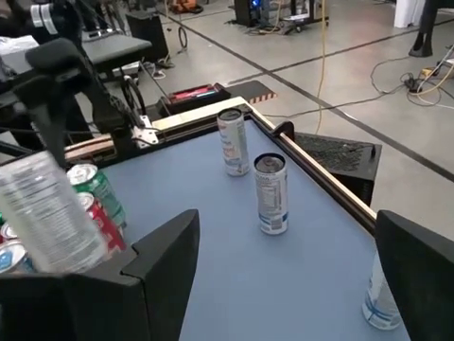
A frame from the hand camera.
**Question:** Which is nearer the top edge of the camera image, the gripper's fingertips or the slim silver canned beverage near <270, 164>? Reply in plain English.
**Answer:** The slim silver canned beverage near <270, 164> is closer to the top edge than the gripper's fingertips.

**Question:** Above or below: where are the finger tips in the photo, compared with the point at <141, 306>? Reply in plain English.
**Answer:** The finger tips appear above the point at <141, 306> in the photo.

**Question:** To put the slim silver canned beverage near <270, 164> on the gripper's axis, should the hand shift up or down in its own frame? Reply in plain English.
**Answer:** Shift down.

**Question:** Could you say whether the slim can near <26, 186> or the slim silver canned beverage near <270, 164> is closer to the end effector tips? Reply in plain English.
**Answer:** the slim can

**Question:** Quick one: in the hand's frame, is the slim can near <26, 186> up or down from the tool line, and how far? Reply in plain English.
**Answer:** The gripper should go 4.4 cm down.

